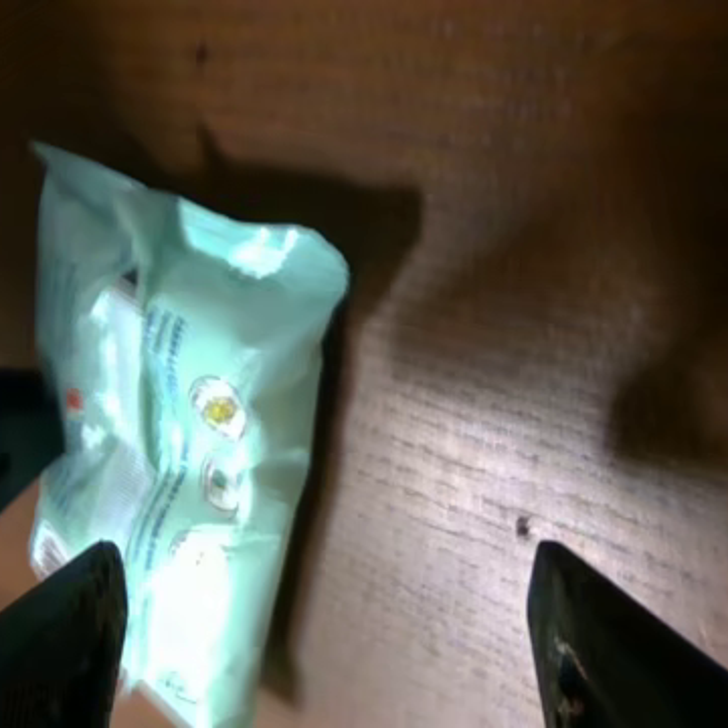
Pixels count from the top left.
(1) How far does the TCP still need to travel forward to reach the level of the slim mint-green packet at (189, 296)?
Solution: 1.8 inches
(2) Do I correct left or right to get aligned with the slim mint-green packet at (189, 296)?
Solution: left
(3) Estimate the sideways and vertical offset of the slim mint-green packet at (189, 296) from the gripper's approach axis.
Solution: left 1.0 inches, up 1.2 inches
